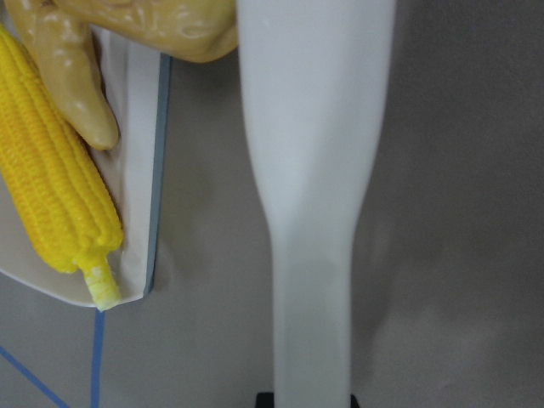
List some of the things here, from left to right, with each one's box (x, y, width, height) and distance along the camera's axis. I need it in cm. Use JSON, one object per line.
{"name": "yellow toy corn", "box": [0, 25, 123, 285], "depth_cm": 21.8}
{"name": "white tray", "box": [0, 27, 170, 280], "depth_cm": 22.4}
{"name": "beige plastic ginger root", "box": [5, 0, 232, 150], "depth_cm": 20.8}

